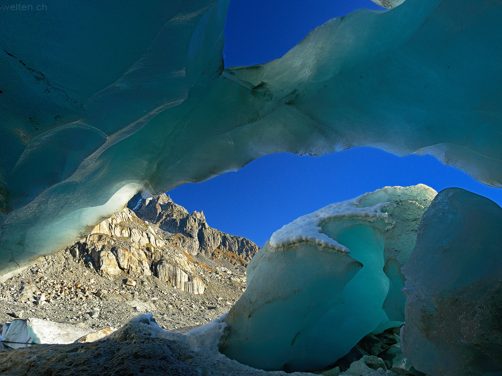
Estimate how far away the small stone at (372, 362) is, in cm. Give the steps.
Opposite edges: (361, 357), (386, 368)
Actual size ≈ 34.4 cm
Size in pixels = √((386 − 361)² + (368 − 357)²) = 27 px
Focal length ≈ 310 px
Distance from the camera = focal length × actual size ÷ size in pixels = 310 × 34.4 ÷ 27 = 395.0 cm
